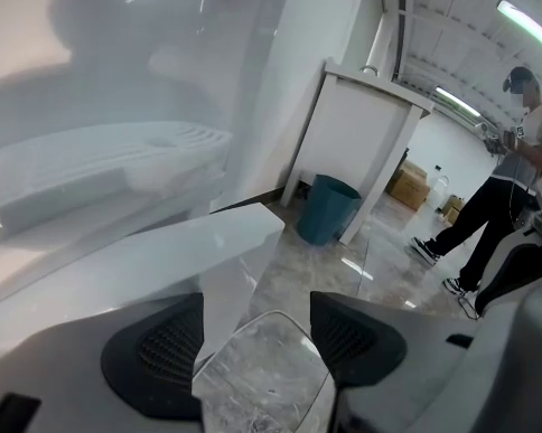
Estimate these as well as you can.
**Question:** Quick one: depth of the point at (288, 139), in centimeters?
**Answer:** roughly 77.3 cm

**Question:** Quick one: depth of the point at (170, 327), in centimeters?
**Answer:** roughly 5.4 cm

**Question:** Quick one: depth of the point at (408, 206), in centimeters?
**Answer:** roughly 242.0 cm

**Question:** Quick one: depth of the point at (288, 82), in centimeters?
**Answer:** roughly 53.8 cm

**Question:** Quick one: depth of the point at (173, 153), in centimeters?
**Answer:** roughly 6.7 cm

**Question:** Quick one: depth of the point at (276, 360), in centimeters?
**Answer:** roughly 36.2 cm

